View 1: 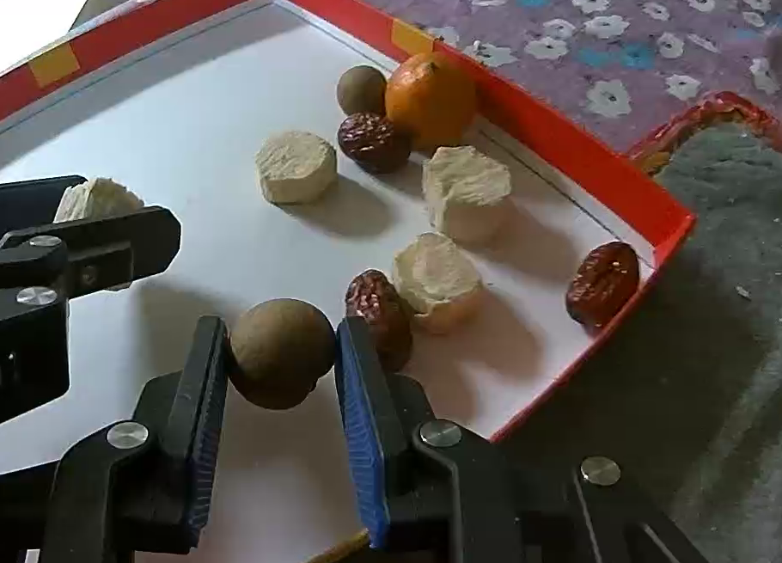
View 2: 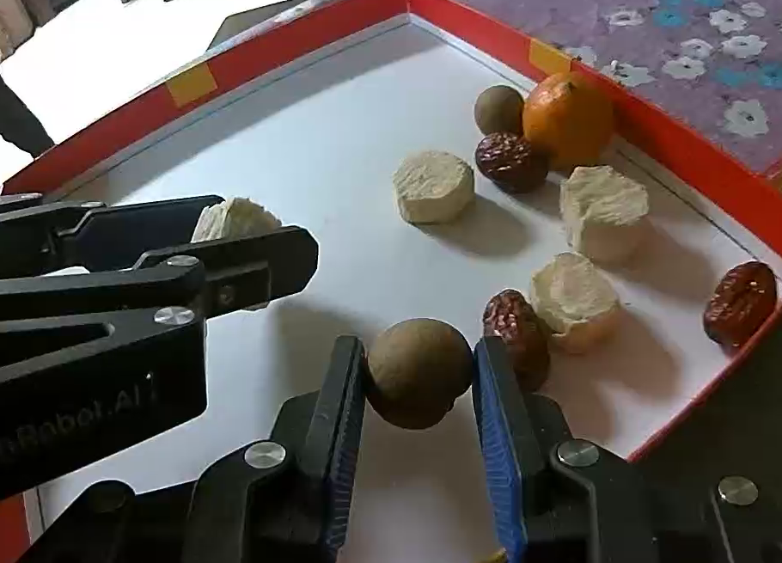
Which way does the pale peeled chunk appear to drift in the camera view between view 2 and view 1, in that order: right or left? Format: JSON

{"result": "left"}

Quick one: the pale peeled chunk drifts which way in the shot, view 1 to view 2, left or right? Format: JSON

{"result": "right"}

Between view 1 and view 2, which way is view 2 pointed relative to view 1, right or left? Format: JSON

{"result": "left"}

